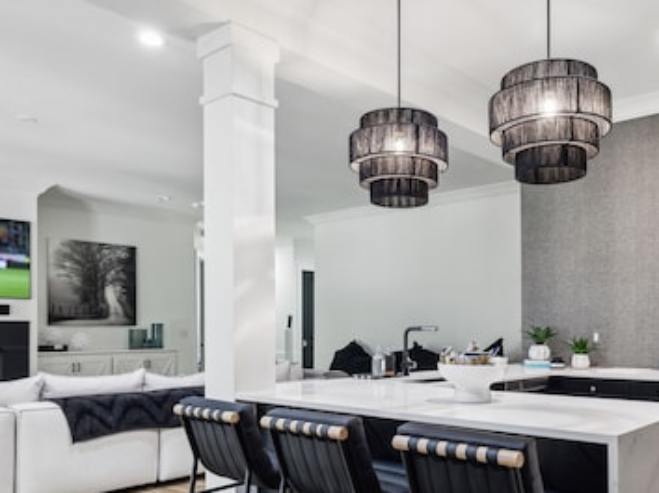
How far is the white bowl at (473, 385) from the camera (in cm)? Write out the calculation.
Edge pixels: (439, 372), (505, 372)
Real size ≈ 26.9 cm
Size in pixels = 505 − 439 = 66 px
Focal length ≈ 640 px
Distance = focal length × real size / size in pixels = 640 × 26.9 / 66 = 260.8 cm
